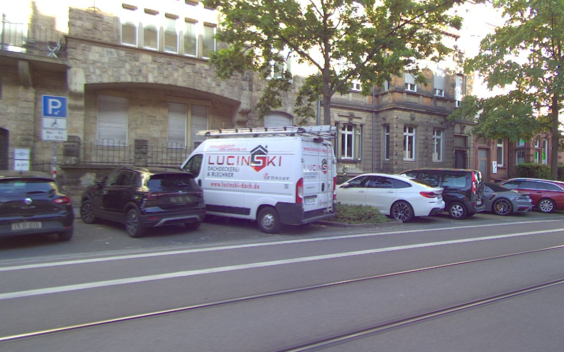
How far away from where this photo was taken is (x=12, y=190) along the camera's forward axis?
24.8 feet

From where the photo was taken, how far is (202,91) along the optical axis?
53.6 feet

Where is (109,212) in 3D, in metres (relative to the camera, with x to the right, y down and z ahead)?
(-4.17, 0.84, 9.36)

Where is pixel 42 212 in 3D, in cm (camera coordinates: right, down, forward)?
(-478, 70, 782)

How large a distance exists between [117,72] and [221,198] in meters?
7.45

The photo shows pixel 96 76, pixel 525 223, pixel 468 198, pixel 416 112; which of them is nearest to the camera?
pixel 525 223

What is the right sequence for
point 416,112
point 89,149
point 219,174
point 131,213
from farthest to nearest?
point 416,112 → point 89,149 → point 219,174 → point 131,213

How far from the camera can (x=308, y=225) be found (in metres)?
10.3

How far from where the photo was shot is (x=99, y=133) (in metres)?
15.5

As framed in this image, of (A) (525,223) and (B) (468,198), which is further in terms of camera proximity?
(B) (468,198)

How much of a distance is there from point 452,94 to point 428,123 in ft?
16.3

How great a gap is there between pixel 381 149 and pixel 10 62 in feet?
56.8

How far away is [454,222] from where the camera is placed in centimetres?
1154

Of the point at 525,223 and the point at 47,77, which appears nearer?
the point at 525,223

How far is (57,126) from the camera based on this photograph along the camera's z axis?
449 inches

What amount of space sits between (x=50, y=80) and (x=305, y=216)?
1151 cm

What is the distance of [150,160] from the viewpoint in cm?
1606

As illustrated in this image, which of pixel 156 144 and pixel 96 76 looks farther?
pixel 156 144

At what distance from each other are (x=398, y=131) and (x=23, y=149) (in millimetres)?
17040

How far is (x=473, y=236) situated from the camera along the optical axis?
8.58 meters

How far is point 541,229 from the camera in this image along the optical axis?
32.2 feet

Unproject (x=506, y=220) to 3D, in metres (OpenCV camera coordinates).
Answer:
(7.78, 1.49, 12.06)

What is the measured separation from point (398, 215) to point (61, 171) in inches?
448
